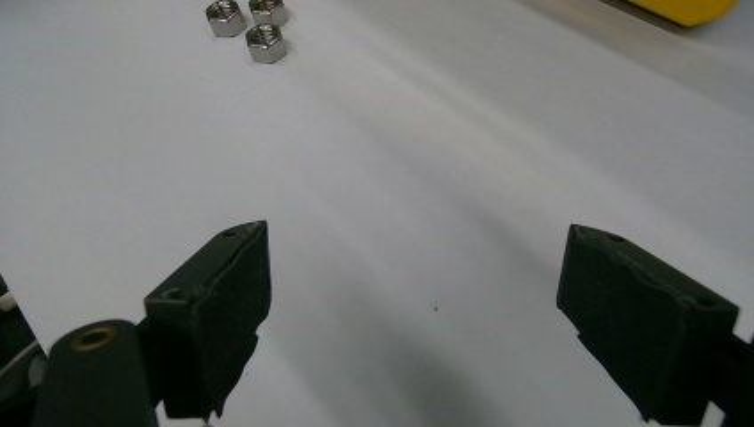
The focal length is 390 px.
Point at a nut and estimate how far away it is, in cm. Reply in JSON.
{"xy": [265, 41], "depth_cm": 22.8}
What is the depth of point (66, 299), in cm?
16.9
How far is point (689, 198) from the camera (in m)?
0.174
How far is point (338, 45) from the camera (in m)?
0.238
